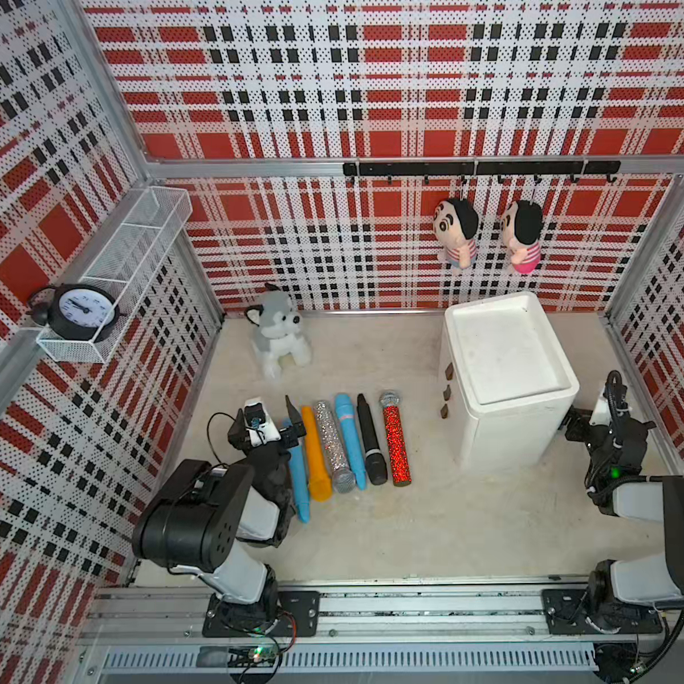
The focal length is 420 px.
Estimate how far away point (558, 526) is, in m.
0.857
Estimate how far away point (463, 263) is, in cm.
100.0
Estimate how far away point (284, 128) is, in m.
0.868
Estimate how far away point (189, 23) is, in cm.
73.2
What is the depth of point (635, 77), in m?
0.800
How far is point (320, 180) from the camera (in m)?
0.966
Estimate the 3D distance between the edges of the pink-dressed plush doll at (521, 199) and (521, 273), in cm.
16.9
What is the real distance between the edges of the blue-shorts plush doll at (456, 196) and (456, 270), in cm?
16.6
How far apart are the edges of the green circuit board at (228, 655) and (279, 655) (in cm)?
10.7
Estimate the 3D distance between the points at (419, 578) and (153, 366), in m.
0.749
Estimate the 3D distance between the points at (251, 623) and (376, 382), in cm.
57.3
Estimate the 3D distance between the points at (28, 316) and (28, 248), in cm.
11.0
